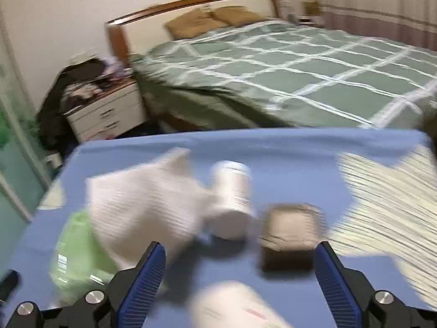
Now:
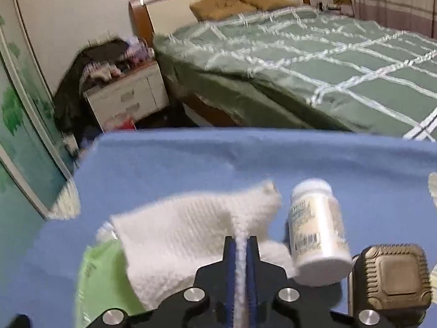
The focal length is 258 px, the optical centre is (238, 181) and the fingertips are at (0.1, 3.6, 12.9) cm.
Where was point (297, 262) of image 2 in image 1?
[206, 213]
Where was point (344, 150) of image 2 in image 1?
[263, 140]
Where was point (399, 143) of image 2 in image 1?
[314, 131]
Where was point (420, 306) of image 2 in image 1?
[307, 248]
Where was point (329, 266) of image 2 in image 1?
[230, 216]
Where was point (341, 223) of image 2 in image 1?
[249, 190]
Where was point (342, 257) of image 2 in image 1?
[243, 211]
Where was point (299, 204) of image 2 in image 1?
[213, 176]
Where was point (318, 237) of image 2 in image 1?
[222, 197]
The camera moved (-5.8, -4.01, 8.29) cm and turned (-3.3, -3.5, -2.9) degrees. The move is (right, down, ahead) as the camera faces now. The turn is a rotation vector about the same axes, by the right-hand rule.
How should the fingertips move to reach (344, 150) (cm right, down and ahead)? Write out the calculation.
Match in image 1: (263, 140)
Lens distortion: too large to triangulate
Depth by eye ≈ 27.5 cm
Right of the camera ≈ 12.1 cm
Down from the camera ≈ -3.5 cm
Offset = (right, down, depth) - fingertips = (12.1, -3.5, 27.5) - (0.1, 3.6, 12.9) = (12.0, -7.1, 14.6) cm
Is that point where the fingertips would close? no
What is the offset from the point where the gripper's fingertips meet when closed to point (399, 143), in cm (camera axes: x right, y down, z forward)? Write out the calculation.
Match in image 1: (314, 131)
Lens distortion: too large to triangulate
Depth by eye ≈ 26.3 cm
Right of the camera ≈ 19.3 cm
Down from the camera ≈ -4.5 cm
Offset = (right, down, depth) - fingertips = (19.3, -4.5, 26.3) - (0.1, 3.6, 12.9) = (19.2, -8.1, 13.4) cm
Is that point where the fingertips would close? no
